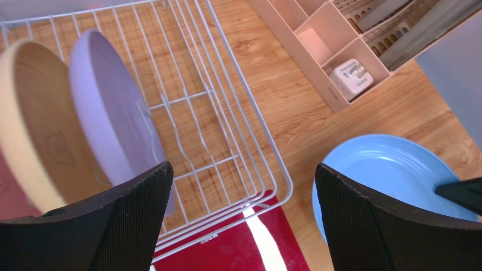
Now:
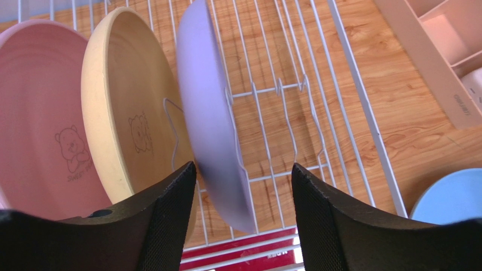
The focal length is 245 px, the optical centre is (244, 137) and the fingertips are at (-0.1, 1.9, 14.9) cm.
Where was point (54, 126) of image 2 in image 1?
out of view
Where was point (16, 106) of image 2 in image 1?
out of view
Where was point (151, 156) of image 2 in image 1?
[73, 169]
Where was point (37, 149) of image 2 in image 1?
out of view
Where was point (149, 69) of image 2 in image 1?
[60, 91]
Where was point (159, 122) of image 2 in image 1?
[79, 140]
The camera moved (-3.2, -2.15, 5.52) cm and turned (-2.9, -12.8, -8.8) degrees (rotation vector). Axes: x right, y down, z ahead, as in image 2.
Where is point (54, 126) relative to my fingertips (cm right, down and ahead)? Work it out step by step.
Match in image 1: out of view, so can't triangulate
Estimated depth ~ 19.0 cm
Right of the camera ~ -14.9 cm
Down from the camera ~ -0.9 cm
From the fingertips = (right, down, depth) - fingertips = (-14.9, -0.9, 19.0) - (-0.1, 1.9, 14.9) = (-14.8, -2.8, 4.1) cm
If I closed now, would that point be between the fingertips? no
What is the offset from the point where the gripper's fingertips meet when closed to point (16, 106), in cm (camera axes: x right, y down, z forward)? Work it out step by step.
Match in image 1: out of view, so can't triangulate
Estimated depth ~ 14.9 cm
Right of the camera = (x - centre x) * depth / focal length = (16 - 244) * 14.9 / 245 = -13.9 cm
Down from the camera = (y - centre y) * depth / focal length = (106 - 137) * 14.9 / 245 = -1.9 cm
From the fingertips = (right, down, depth) - fingertips = (-13.9, -1.9, 14.9) - (-0.1, 1.9, 14.9) = (-13.8, -3.8, 0.0) cm
If I closed now, would that point be between the fingertips? no
